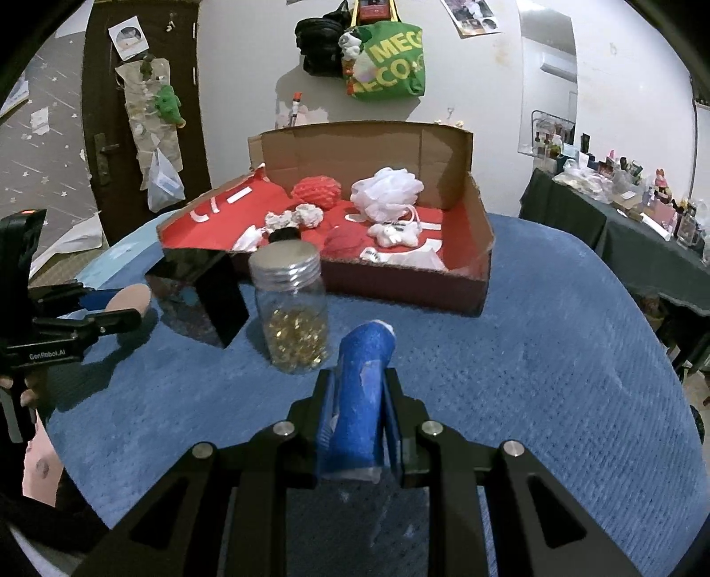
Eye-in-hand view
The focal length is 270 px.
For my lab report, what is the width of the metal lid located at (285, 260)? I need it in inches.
Roughly 1.5in
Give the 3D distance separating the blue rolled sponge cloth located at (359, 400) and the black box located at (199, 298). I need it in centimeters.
Roughly 12.8cm
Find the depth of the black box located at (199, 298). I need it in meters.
Roughly 0.160m
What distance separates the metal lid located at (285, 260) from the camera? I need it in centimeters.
Roughly 13.8cm
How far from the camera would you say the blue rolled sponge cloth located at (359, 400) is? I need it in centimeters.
Roughly 10.0cm
